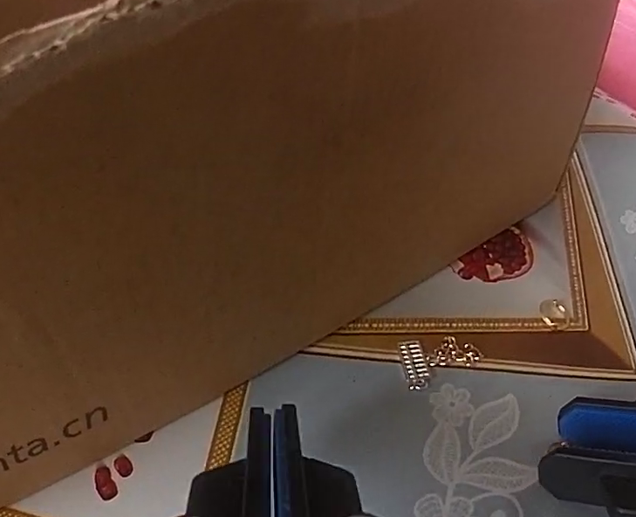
what depth is the point at (x=231, y=70) at
Report lengths in meters.
Answer: 0.083 m
Please tell me the depth of the point at (x=169, y=361) as seen from the camera. Report lengths in meters.
Answer: 0.122 m
Which is farther out, the point at (x=442, y=268) or the point at (x=288, y=3)?
Answer: The point at (x=442, y=268)
Depth of the point at (x=153, y=432) from the viewer in meters?
Answer: 0.138 m
How far do you reckon the point at (x=272, y=3) is from the point at (x=442, y=268) in meters?
Answer: 0.132 m
